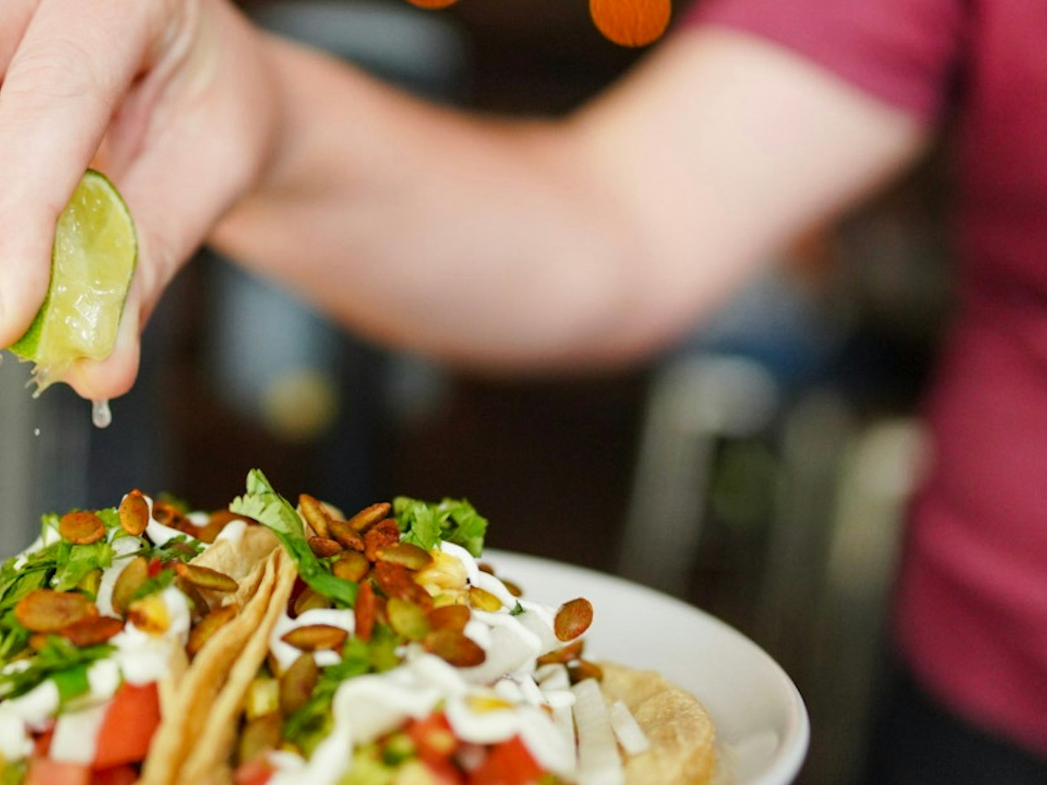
The camera's distance to the taco near (416,712) comes out to 42.5 centimeters.
The camera's distance to the lime wedge near (83,284) comes out to 48.3 centimeters.
A grasp on the lime wedge near (83,284) requires a jaw opening of about 2.0 centimeters.
Judging from the image, the lime wedge near (83,284) is about 5.5 centimeters long.
The Euclidean distance from the taco near (416,712) to the lime wedge near (83,284) measures 13.6 centimeters.
